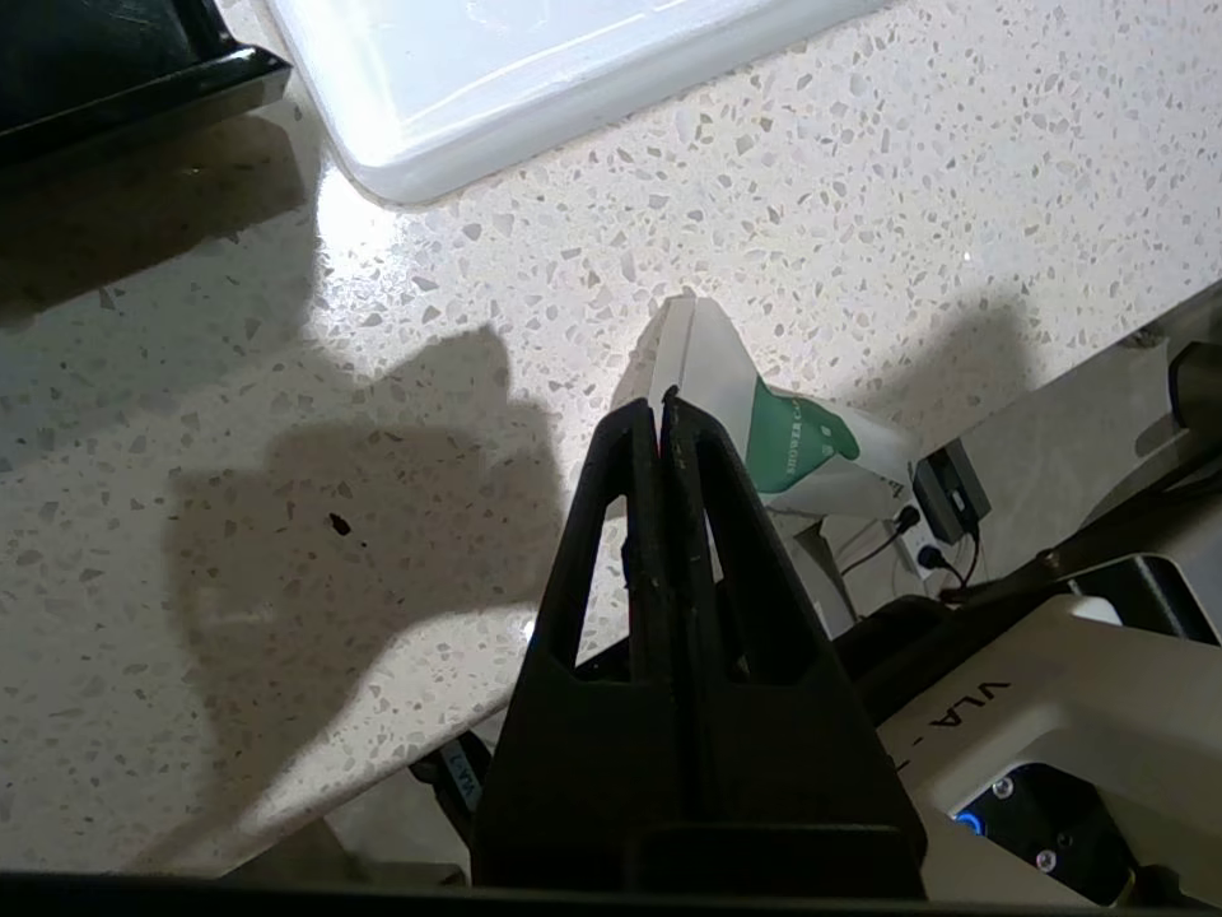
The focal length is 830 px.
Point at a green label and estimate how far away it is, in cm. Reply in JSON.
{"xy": [800, 434], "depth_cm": 18.8}
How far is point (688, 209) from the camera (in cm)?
20.9
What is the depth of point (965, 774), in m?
0.300
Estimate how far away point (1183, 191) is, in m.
0.274
